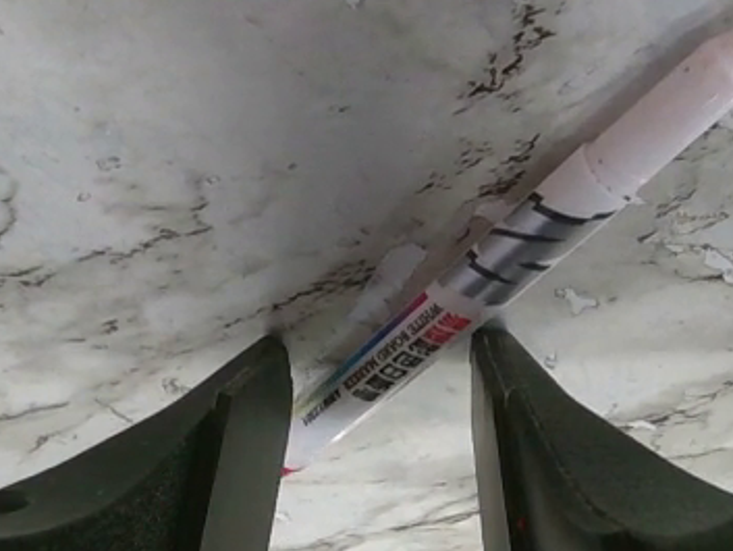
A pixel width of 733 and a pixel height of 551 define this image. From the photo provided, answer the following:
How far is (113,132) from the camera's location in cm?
10.9

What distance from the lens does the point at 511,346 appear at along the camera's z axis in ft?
0.433

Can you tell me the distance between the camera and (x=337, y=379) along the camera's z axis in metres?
0.152

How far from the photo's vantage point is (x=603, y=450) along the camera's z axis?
0.291 ft

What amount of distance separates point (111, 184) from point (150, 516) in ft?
0.193

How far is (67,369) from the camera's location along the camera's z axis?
0.157 m

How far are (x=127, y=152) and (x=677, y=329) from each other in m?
0.098

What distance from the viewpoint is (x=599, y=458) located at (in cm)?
8.6

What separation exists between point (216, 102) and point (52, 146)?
0.080 feet

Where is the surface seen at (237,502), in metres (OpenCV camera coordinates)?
(-0.016, 0.029, 0.106)

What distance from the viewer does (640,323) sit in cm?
14.2

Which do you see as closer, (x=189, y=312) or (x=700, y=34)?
(x=700, y=34)

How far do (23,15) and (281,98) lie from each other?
3.1cm

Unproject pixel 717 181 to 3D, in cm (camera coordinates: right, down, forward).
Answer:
(5.1, -1.3, 11.4)

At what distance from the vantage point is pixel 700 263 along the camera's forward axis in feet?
0.422

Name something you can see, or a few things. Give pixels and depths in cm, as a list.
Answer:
- grey-white pen (576, 186): 11.1 cm

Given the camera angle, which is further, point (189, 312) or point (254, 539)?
point (189, 312)
